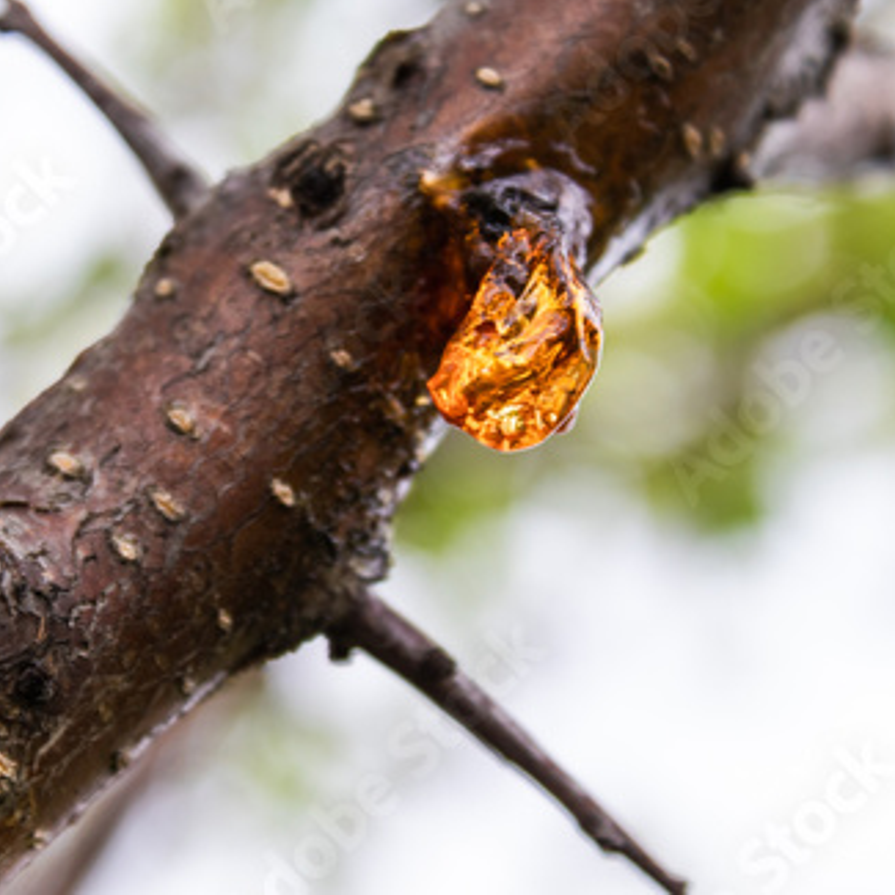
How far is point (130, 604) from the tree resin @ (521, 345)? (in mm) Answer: 48 millimetres
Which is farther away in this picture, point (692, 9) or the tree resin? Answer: Point (692, 9)
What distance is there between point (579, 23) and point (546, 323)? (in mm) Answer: 49 millimetres
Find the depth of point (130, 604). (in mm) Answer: 187 millimetres
